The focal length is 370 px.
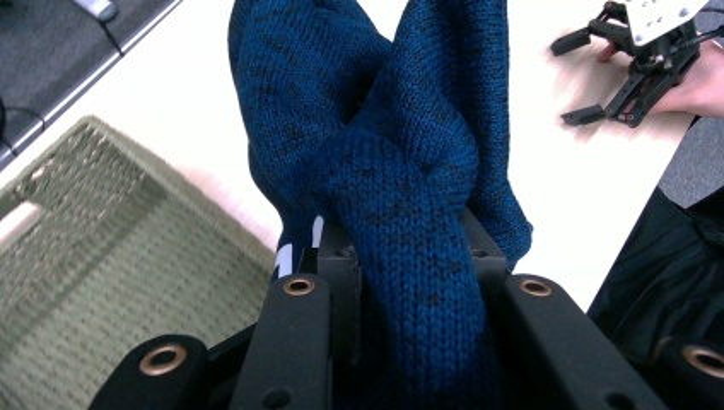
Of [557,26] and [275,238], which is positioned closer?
[275,238]

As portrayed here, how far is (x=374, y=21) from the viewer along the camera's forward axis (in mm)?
467

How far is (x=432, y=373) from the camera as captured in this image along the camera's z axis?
6.9 centimetres

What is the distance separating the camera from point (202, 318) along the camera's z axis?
14.66 inches

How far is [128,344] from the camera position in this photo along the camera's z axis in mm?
365

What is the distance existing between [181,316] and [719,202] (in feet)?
2.489

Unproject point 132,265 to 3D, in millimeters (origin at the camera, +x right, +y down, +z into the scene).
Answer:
(-239, 63, 384)

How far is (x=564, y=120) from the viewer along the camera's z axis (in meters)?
0.436

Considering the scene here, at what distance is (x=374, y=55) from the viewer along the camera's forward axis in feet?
0.504

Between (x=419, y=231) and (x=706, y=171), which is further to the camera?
(x=706, y=171)

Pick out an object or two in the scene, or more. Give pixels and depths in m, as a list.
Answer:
- knit (383, 171): 0.087 m
- basket (101, 257): 0.385 m

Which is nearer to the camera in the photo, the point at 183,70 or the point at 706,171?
the point at 183,70

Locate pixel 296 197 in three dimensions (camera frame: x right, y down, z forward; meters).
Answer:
(-0.020, -0.002, 0.112)

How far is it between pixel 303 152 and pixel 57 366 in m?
0.411

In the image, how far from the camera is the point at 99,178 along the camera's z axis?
35.3cm

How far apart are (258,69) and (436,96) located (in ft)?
0.203

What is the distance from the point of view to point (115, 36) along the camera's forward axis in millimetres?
1260

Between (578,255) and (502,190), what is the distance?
0.346m
